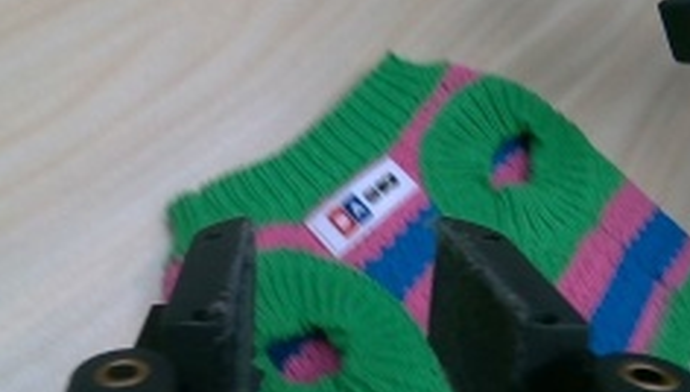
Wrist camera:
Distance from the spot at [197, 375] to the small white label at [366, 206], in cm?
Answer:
~12.3 cm
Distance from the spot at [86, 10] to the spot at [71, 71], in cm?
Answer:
~2.9 cm
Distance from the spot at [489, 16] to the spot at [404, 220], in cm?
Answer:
~12.0 cm
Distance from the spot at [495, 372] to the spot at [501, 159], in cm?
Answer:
~15.1 cm
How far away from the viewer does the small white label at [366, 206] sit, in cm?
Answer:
~19.3 cm
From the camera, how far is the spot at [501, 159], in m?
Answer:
~0.224 m
